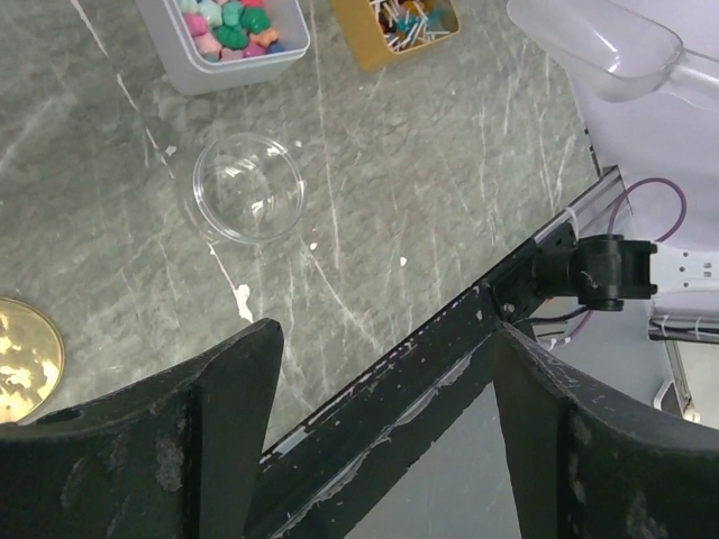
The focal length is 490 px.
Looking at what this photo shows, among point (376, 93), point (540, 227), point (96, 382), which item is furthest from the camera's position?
point (540, 227)

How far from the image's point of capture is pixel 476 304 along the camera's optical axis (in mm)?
573

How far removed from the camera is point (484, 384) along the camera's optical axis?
22.53 inches

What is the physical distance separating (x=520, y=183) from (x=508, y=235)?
0.076 metres

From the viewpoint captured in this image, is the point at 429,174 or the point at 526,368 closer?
the point at 526,368

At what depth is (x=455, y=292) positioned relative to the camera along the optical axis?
1.828 feet

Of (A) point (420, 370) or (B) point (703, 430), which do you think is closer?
(B) point (703, 430)

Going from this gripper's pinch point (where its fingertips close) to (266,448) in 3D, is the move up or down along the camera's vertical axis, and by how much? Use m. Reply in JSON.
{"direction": "down", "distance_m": 0.136}

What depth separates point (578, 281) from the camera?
566mm

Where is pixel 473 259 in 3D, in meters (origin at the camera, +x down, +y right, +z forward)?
(-0.012, 0.139, 0.577)

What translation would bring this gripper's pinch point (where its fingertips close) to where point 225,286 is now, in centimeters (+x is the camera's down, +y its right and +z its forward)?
(-0.4, -11.7, 26.2)

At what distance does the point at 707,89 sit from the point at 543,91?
0.412 metres

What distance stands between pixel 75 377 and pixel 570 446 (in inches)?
14.24

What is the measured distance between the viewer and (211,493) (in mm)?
99

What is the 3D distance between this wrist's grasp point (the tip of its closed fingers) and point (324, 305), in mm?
315

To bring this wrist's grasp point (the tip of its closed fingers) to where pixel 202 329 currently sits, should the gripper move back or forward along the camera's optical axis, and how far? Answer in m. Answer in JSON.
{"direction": "forward", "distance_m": 0.251}

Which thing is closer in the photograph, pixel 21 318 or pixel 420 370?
pixel 21 318

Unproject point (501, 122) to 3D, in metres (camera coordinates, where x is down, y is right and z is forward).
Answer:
(-0.190, 0.185, 0.615)

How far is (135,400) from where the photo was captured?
0.287 feet

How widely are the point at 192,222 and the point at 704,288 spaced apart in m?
0.517

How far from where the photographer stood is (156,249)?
0.383m

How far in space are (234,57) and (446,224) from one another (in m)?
0.278

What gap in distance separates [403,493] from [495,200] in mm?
361

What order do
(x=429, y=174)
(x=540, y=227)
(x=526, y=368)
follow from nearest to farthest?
(x=526, y=368)
(x=429, y=174)
(x=540, y=227)

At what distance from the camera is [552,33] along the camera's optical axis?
1.013 feet

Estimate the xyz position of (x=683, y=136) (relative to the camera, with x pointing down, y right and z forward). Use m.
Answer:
(-0.200, 0.485, 0.679)

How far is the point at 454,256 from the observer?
1.829ft
